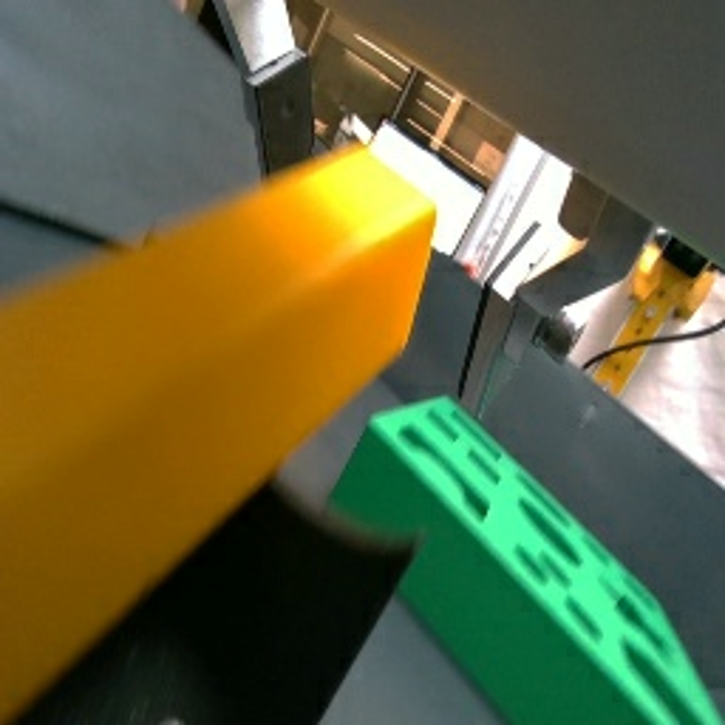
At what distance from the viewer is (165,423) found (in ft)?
0.263

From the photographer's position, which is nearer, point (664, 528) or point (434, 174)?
point (664, 528)

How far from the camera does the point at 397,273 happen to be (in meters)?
0.128

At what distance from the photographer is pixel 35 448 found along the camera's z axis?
0.065 metres

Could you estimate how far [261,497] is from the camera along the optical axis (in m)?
0.126

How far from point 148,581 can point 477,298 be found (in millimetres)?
499

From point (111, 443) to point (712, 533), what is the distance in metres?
0.543

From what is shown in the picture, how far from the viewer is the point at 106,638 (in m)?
0.120

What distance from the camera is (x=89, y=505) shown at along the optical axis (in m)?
0.075

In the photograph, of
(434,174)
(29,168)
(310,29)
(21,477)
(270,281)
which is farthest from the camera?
(310,29)

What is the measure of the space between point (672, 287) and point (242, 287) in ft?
1.873

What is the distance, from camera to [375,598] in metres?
0.111

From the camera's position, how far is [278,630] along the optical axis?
122 millimetres

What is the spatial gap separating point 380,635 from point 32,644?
160 mm

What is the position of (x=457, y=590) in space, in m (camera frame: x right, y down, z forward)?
(0.054, 0.089, 0.230)

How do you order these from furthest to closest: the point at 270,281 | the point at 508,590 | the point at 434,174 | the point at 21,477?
the point at 434,174, the point at 508,590, the point at 270,281, the point at 21,477

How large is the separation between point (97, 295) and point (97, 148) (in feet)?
0.987

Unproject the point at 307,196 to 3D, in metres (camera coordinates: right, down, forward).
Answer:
(-0.012, -0.033, 0.116)

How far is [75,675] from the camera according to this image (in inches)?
4.33

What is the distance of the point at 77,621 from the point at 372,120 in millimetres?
3922

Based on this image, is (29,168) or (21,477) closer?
(21,477)

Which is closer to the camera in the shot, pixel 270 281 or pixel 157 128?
pixel 270 281

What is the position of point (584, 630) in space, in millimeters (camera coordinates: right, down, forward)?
(116, 102, 221)
